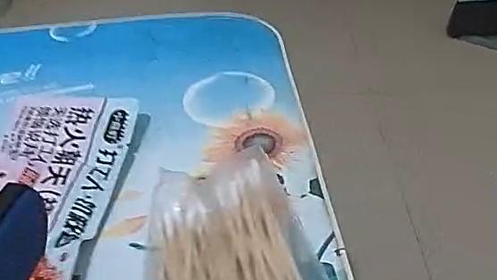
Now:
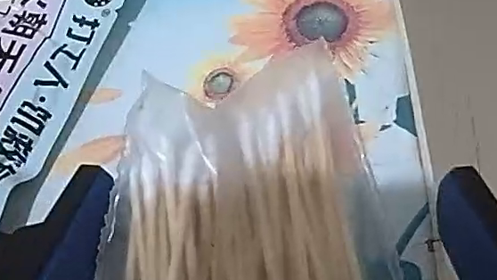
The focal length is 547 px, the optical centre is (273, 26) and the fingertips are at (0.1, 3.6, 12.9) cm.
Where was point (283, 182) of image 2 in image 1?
[244, 219]
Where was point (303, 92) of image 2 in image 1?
[249, 171]
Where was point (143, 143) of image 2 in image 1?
[163, 205]
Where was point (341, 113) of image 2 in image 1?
[275, 185]
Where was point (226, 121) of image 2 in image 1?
[207, 186]
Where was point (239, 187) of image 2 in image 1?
[219, 221]
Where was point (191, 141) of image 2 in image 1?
[189, 199]
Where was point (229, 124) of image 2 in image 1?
[210, 191]
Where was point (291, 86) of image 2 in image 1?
[242, 169]
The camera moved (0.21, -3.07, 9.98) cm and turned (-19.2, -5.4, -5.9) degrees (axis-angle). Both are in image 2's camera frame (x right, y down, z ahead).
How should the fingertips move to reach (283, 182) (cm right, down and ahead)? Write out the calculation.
In image 1: (244, 219)
Lens distortion: small
Without the rotation = (244, 219) rotated by (19.2, 5.4, 5.9) degrees = (287, 27)
Disparity in y = 27 - 182 = -155 px
Pixels from centre = 27 - 26 = 1 px
Depth = (focal length * move down - pixels from centre * move ahead) / disparity = (547 * (-3.07) - 1 * 9.98) / (-155) = (-1679.29 - 9.98) / (-155) = -1689.27 / (-155) = 10.9 cm
Right of the camera = (x - centre x) * depth / focal length = (283 - 273) * 10.9 / 547 = 0.2 cm
Down from the camera = (y - centre y) * depth / focal length = (182 - 26) * 10.9 / 547 = 3.1 cm
Offset = (right, down, depth) - fingertips = (0.2, 3.1, 10.9) - (0.1, 3.6, 12.9) = (0.1, -0.5, -2.0) cm
Between the fingers? yes
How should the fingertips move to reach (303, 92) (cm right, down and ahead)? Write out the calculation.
In image 1: (249, 171)
Lens distortion: small
Without the rotation = (249, 171) rotated by (19.2, 5.4, 5.9) degrees = (296, -16)
Disparity in y = -16 - 92 = -108 px
Pixels from centre = -16 - 26 = -42 px
Depth = (focal length * move down - pixels from centre * move ahead) / disparity = (547 * (-3.07) - (-42) * 9.98) / (-108) = (-1679.29 - (-419.16)) / (-108) = -1260.13 / (-108) = 11.7 cm
Right of the camera = (x - centre x) * depth / focal length = (303 - 273) * 11.7 / 547 = 0.6 cm
Down from the camera = (y - centre y) * depth / focal length = (92 - 26) * 11.7 / 547 = 1.4 cm
Offset = (right, down, depth) - fingertips = (0.6, 1.4, 11.7) - (0.1, 3.6, 12.9) = (0.5, -2.2, -1.2) cm
Between the fingers? no
